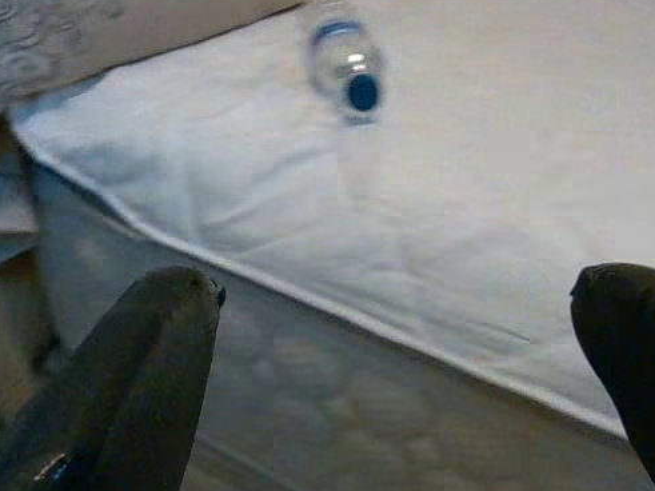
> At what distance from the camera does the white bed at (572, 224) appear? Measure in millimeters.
Roughly 373 mm.
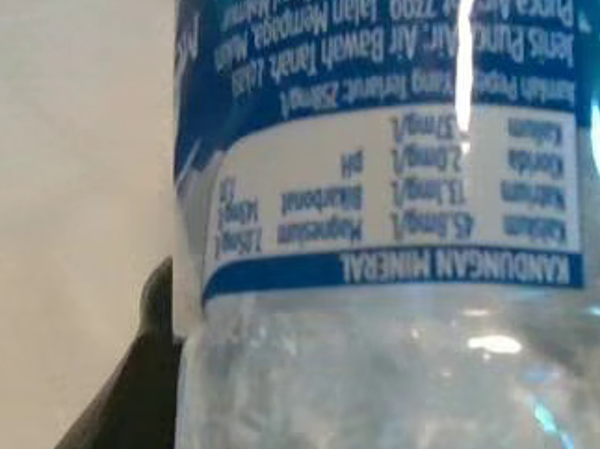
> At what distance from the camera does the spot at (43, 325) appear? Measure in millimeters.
Roughly 193 mm.
